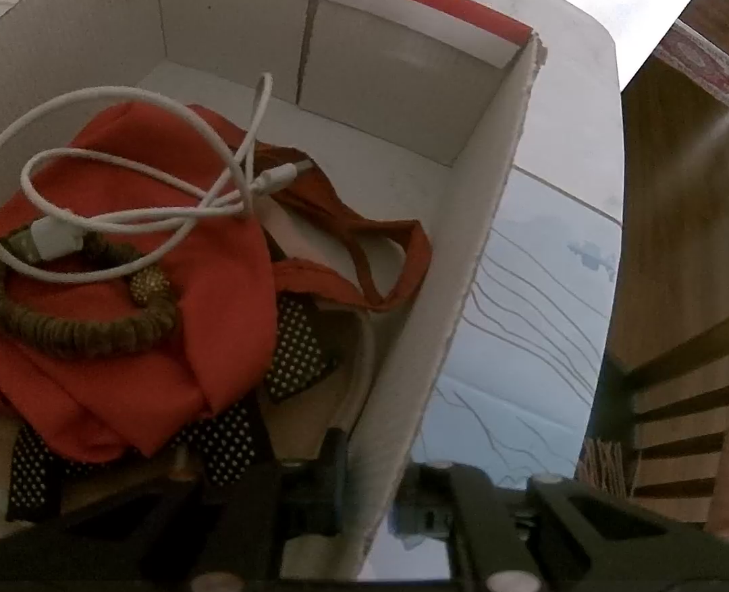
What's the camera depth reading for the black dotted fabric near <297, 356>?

17.7 cm

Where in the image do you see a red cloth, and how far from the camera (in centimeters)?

<115, 392>, 13.9 cm

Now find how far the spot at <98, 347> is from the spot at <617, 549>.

14.3 cm

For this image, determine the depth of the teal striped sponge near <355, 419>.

I can't spot any teal striped sponge.

